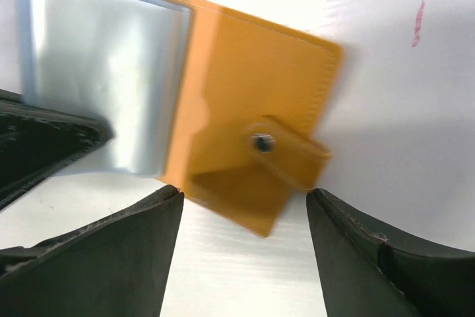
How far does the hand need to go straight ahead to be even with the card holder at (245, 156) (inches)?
0.8 inches

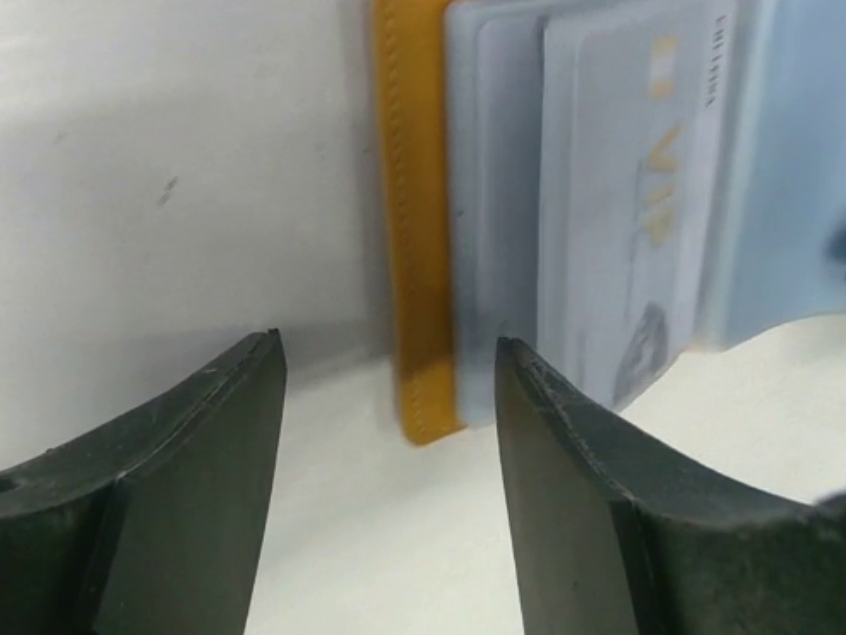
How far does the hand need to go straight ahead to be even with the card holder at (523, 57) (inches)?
1.3 inches

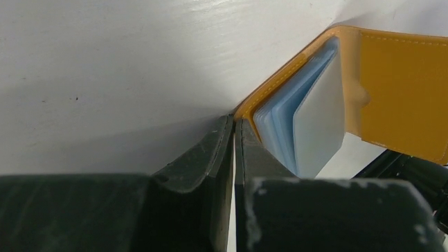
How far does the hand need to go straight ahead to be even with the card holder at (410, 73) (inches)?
1.1 inches

